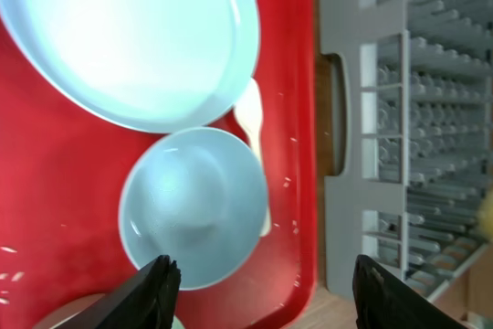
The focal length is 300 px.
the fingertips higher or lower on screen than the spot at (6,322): higher
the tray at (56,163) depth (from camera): 196 mm
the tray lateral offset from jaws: left 140 mm
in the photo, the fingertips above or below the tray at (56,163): below
